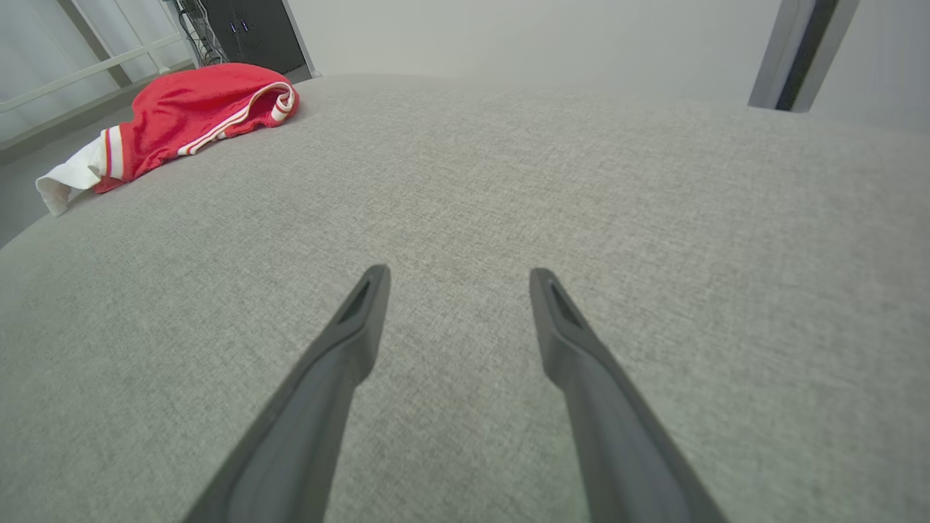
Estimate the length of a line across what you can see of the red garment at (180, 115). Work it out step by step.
Real size ≈ 17.6 cm
Endpoints: (105, 145), (283, 76)
Size in the image = √((283 - 105)² + (145 - 76)²) = 191 px
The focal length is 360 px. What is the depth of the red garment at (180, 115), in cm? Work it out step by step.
Depth = focal length · real size / size in the image = 360 · 17.6 / 191 = 33.2 cm
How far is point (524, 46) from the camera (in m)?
0.606
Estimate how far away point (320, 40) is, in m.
0.907
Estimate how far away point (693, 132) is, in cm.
21.8
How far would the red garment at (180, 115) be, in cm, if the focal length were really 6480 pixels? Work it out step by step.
Depth = focal length · real size / size in the image = 6480 · 17.6 / 191 = 597.1 cm
